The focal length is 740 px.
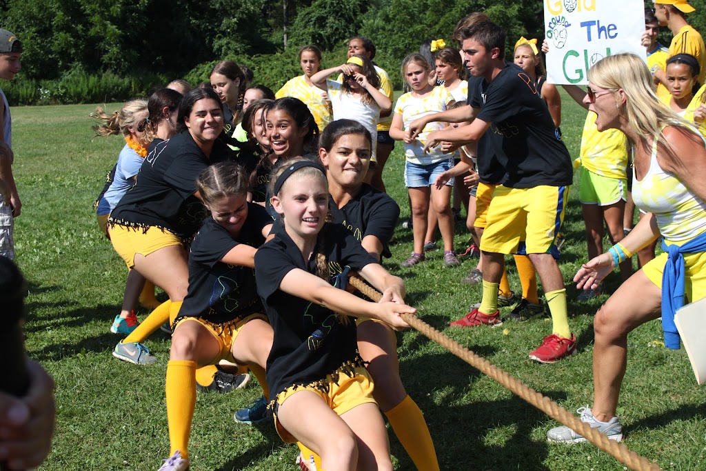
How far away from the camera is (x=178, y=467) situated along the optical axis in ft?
12.5

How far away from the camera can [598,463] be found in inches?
155

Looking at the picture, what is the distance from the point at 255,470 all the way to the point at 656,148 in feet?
8.88

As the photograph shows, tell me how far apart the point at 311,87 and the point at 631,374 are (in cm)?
512

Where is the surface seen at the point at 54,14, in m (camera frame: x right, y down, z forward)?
(-19.72, -14.60, 48.62)

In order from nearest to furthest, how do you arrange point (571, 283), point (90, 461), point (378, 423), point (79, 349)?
point (378, 423) → point (90, 461) → point (79, 349) → point (571, 283)

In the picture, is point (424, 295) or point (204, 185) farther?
point (424, 295)

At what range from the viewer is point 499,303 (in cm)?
668

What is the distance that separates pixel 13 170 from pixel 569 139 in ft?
40.7

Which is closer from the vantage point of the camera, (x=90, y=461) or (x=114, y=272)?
(x=90, y=461)

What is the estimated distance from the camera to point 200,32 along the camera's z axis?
5334 cm

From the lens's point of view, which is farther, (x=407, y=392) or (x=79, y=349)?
(x=79, y=349)

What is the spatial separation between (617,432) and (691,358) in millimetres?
916

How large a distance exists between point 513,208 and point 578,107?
22458 mm

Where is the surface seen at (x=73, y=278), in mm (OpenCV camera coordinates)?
(-3079, 471, 8117)

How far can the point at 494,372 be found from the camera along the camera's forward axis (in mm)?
2535

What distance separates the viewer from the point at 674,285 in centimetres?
356

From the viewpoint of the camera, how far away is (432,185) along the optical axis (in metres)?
8.21

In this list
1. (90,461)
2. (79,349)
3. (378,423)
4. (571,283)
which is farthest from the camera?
(571,283)

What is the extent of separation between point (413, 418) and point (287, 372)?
705mm

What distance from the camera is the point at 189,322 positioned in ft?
13.8

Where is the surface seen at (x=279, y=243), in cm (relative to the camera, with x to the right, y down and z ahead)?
(-35, 4, 348)

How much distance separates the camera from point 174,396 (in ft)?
12.9
